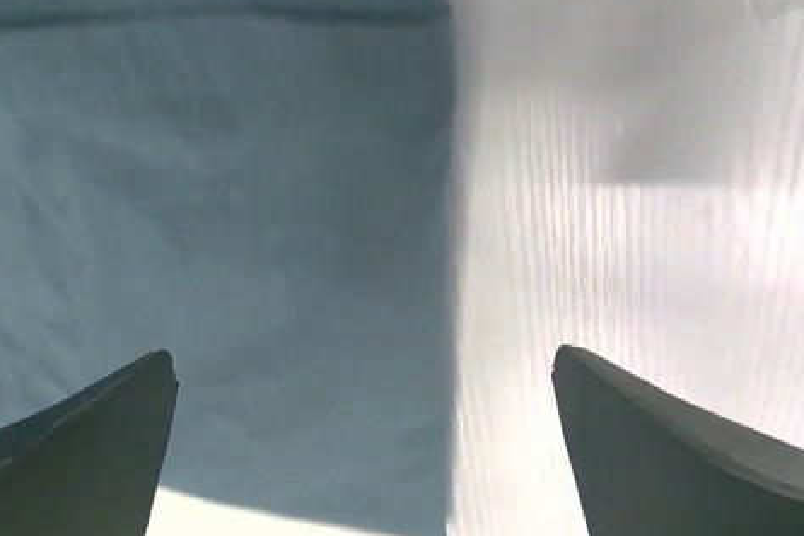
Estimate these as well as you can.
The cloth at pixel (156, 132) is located 11.9 cm from the end effector's fingertips.
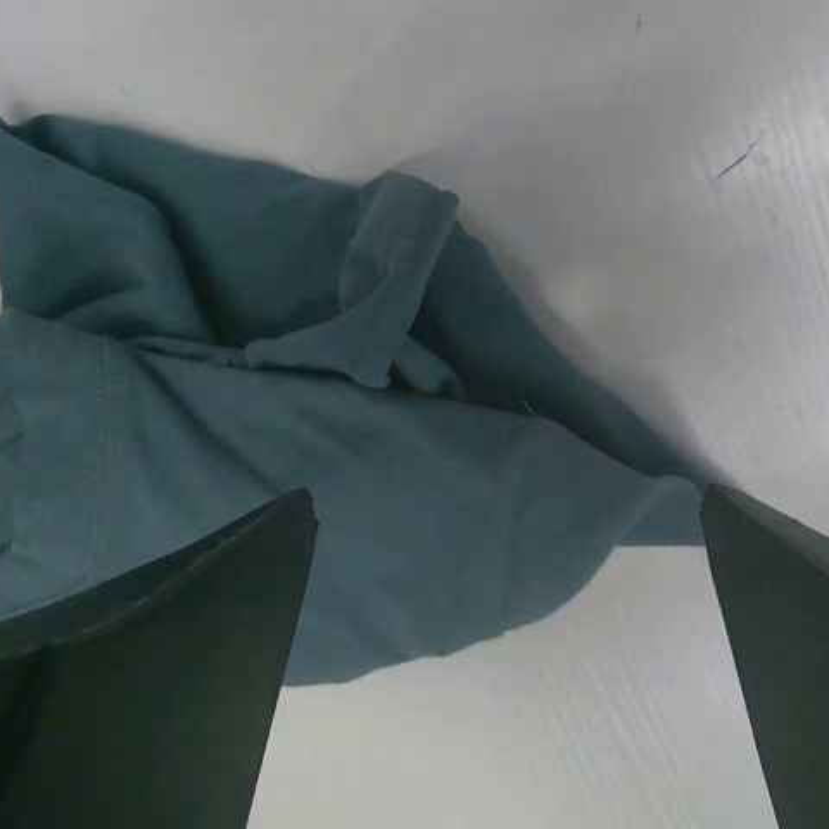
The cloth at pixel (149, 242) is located 15.5 cm from the end effector's fingertips.
